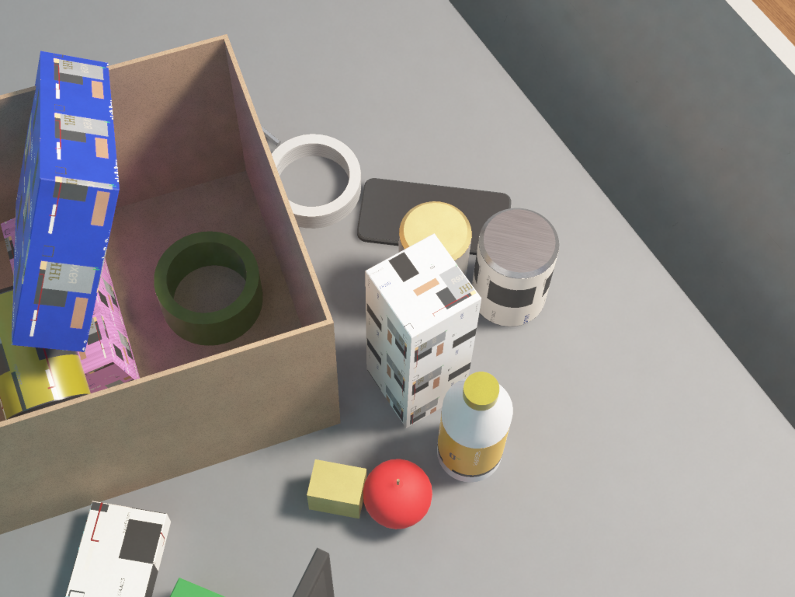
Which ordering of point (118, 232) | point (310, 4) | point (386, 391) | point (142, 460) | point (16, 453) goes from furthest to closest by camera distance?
point (310, 4) → point (118, 232) → point (386, 391) → point (142, 460) → point (16, 453)

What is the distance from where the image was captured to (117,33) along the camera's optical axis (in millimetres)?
1403

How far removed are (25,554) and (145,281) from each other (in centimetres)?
28.7

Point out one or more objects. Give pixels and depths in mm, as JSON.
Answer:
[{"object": "box", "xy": [419, 327], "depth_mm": 1024}]

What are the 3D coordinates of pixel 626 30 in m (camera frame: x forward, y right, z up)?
(1.322, 0.238, 0.277)

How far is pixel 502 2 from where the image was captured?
5.070ft

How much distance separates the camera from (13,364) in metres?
1.072

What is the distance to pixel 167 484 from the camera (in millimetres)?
1174

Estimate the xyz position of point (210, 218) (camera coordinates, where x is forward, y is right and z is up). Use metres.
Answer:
(1.297, -0.191, 0.081)

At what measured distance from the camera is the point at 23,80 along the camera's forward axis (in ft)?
4.505

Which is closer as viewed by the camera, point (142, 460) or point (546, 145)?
point (142, 460)

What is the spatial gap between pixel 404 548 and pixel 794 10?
1.763 metres

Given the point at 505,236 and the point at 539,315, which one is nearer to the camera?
the point at 505,236

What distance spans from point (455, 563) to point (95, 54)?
2.218ft

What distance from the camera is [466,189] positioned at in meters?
1.311

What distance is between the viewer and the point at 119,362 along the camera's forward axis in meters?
1.153

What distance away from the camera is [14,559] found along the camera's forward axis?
114.0cm

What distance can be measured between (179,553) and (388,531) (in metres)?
0.189
